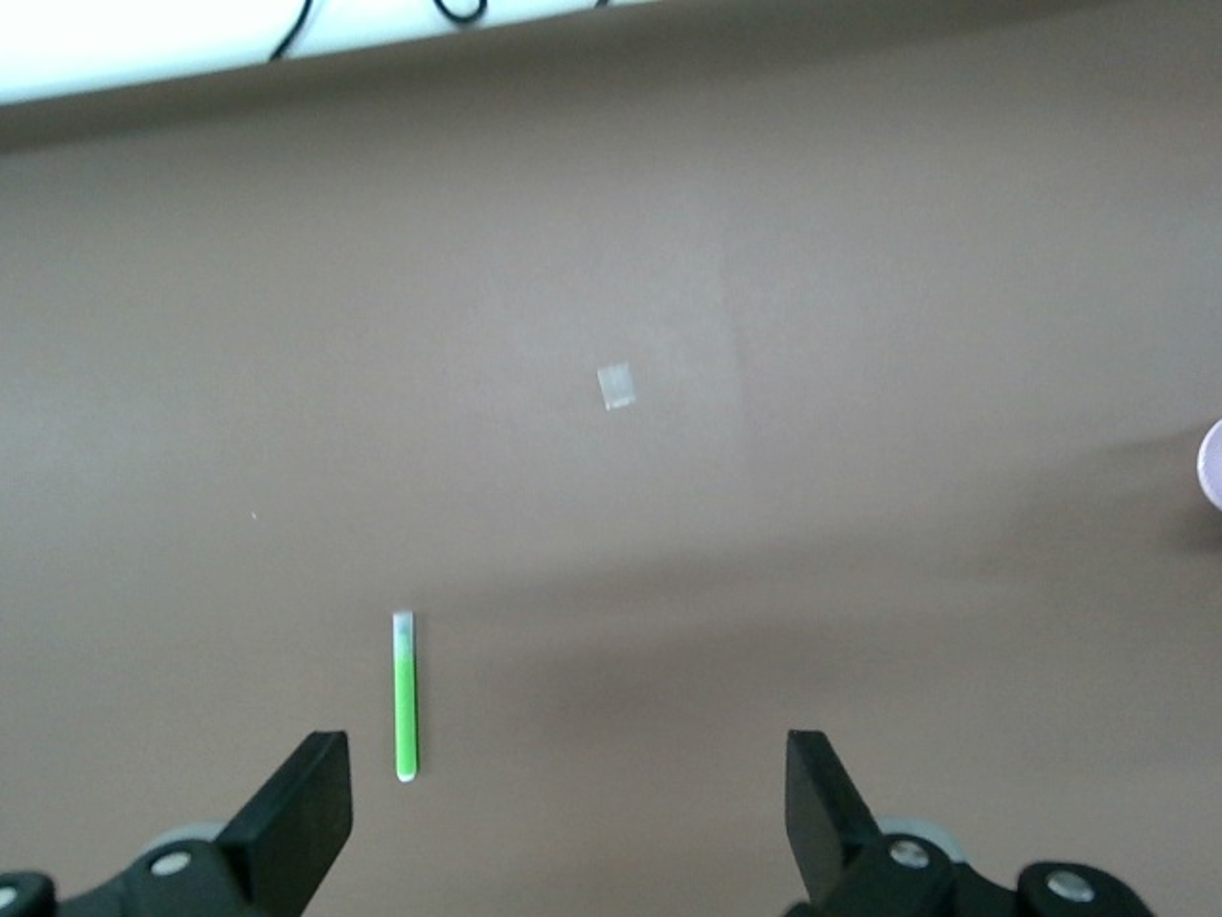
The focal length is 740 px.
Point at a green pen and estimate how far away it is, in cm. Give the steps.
Location: (405, 696)
Endpoints: (404, 612), (407, 782)
Span in the image = √((407 − 404)² + (782 − 612)²) = 170 px
Physical span ≈ 13.6 cm
Distance from the camera = focal length × physical span / span in the image = 740 × 13.6 / 170 = 59.2 cm
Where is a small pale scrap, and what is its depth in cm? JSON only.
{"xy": [615, 386], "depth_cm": 56.5}
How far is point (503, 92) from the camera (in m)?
0.559
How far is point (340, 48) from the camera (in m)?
0.547
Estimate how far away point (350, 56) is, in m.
0.565
